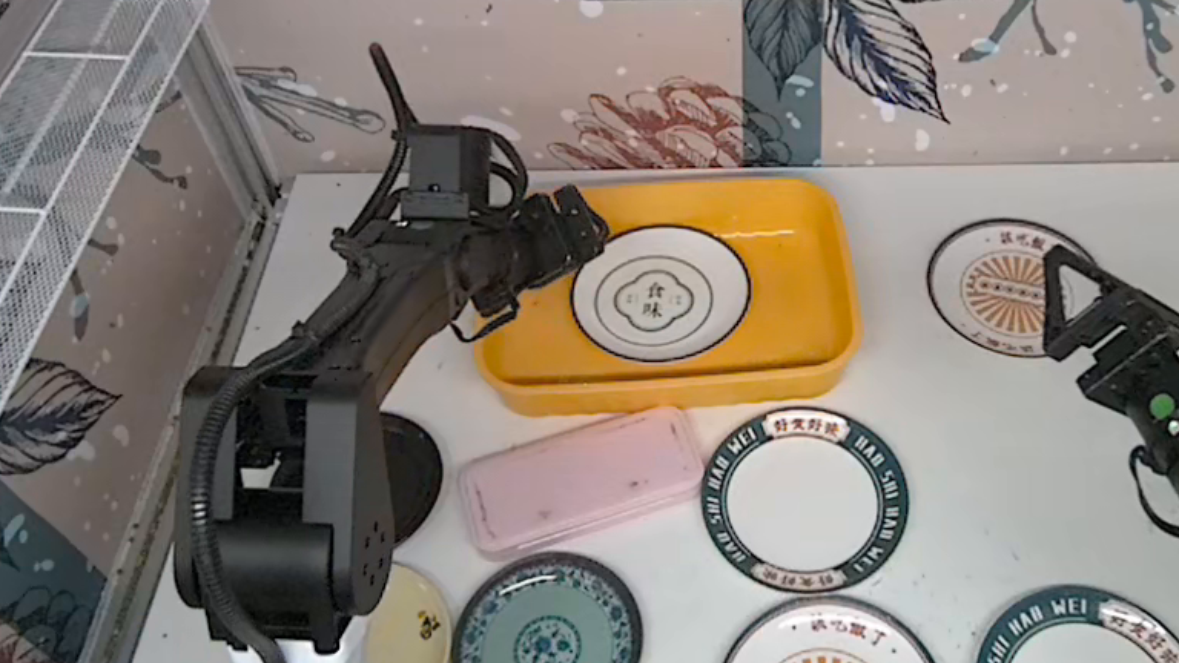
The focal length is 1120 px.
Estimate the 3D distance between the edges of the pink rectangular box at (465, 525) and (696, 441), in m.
0.21
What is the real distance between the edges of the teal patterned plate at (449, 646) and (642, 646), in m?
0.15
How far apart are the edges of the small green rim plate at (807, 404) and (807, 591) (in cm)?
16.8
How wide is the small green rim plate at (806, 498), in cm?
18.1
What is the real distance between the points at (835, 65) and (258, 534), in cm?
79.0
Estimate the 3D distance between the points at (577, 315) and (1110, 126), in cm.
61.4
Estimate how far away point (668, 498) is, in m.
0.96
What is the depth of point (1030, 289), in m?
1.12
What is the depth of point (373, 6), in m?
1.10
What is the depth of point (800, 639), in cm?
89.1
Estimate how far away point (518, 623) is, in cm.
90.8
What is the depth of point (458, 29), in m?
1.12
